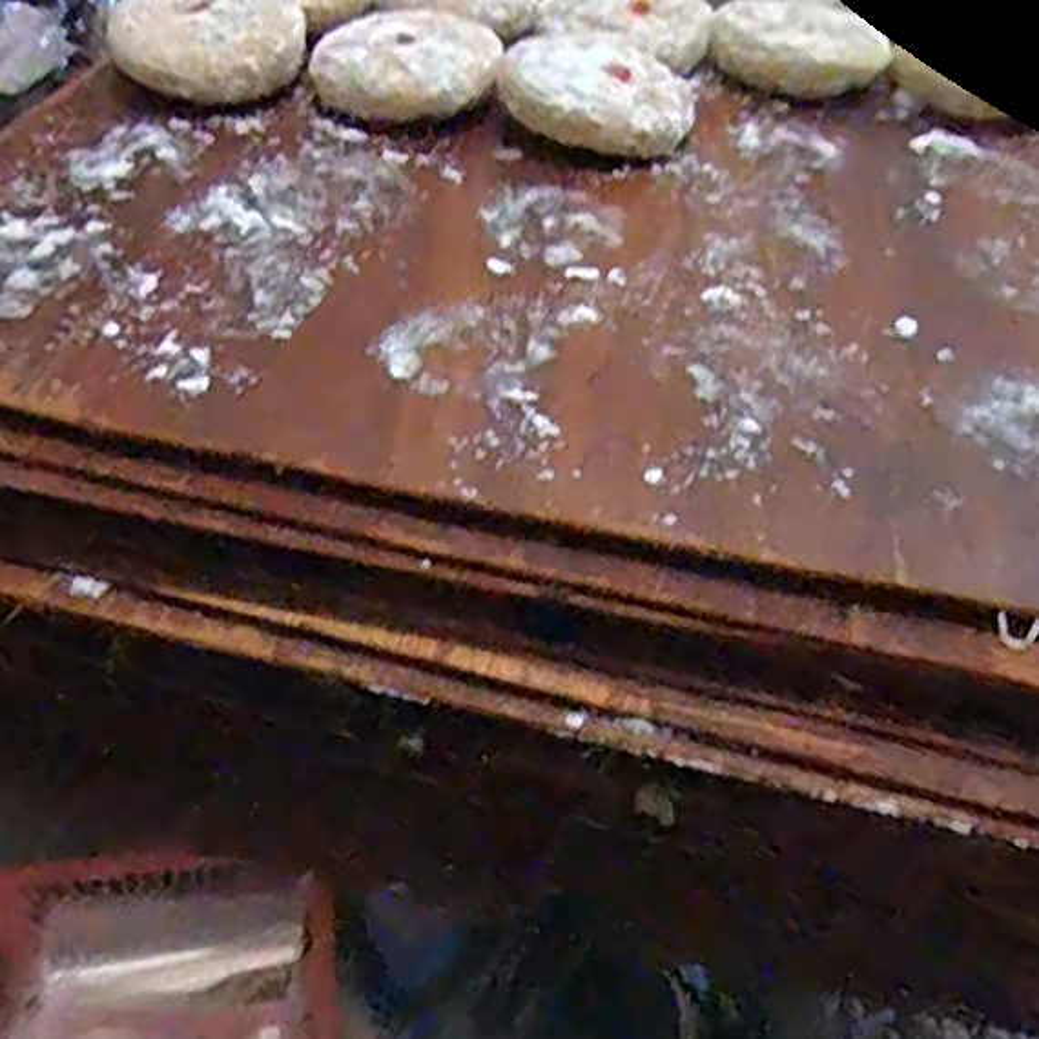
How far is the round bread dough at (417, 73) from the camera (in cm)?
47.6
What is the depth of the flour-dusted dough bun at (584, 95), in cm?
46.8
